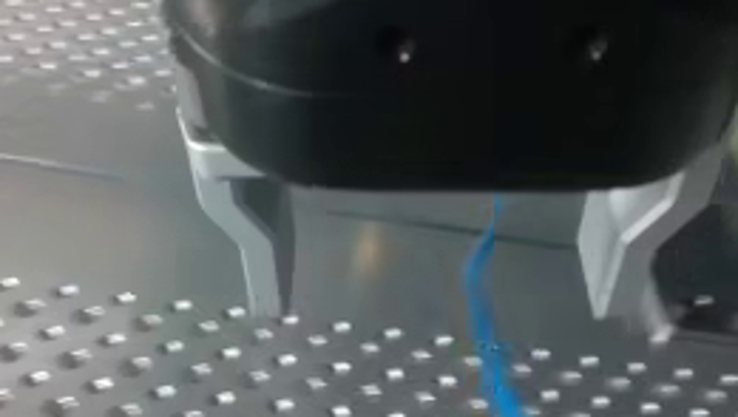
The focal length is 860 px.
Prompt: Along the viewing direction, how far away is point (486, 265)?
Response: 36.9 cm.

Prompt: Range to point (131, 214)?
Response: 35.0 cm.

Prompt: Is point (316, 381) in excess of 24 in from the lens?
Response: Nope.

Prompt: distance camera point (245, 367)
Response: 30.2 cm.

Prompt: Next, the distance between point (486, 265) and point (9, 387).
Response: 19.3 cm.

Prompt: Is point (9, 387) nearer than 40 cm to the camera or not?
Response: Yep.

